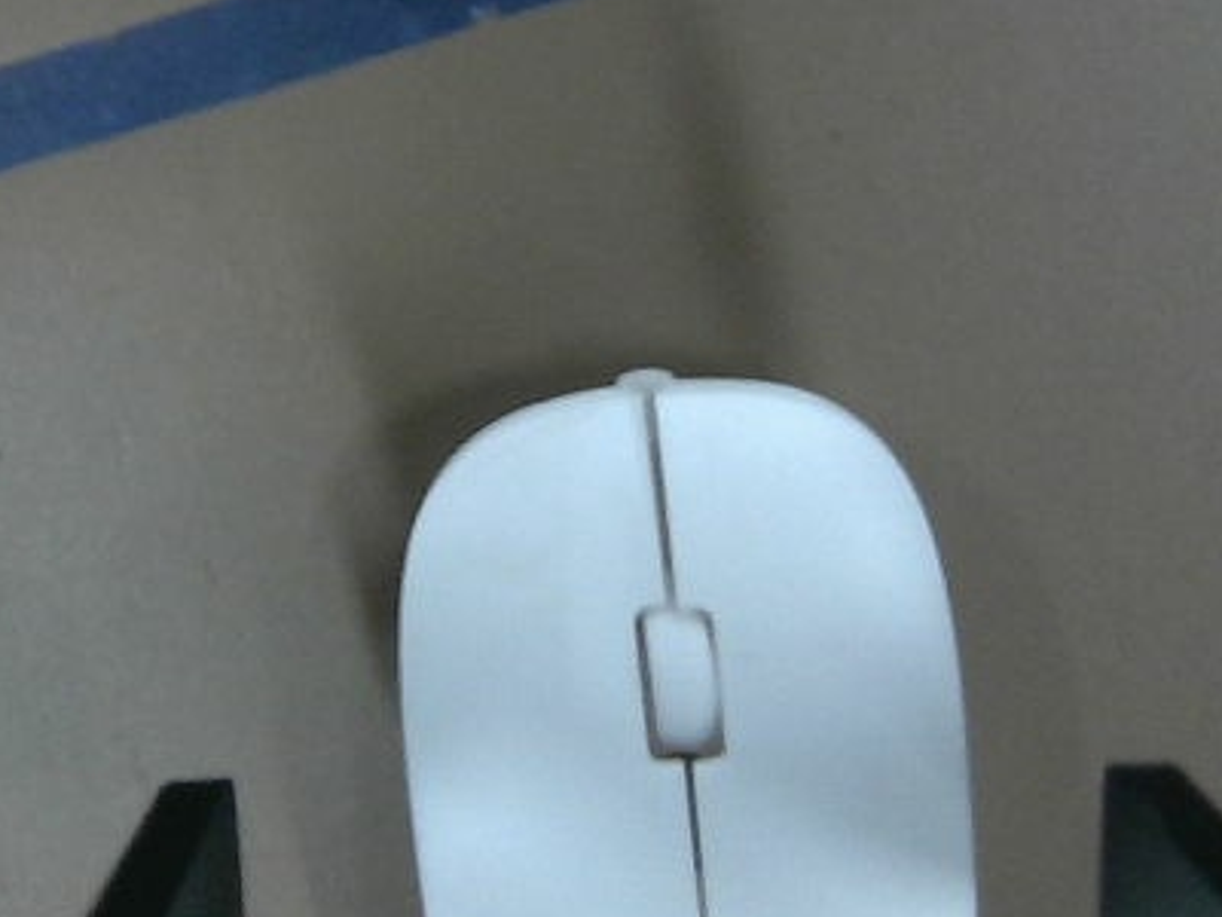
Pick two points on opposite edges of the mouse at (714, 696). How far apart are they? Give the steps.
Physical size ≈ 5.6 cm
Edges: (401, 696), (960, 696)
Size in the image = 960 - 401 = 559 px
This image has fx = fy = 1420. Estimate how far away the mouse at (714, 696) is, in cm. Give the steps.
Distance = focal length · physical size / size in the image = 1420 · 5.6 / 559 = 14.2 cm
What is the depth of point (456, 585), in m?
0.14
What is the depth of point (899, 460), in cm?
15.7
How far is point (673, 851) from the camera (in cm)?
14.4
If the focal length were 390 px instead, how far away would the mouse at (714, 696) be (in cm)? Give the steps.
Distance = focal length · physical size / size in the image = 390 · 5.6 / 559 = 3.9 cm
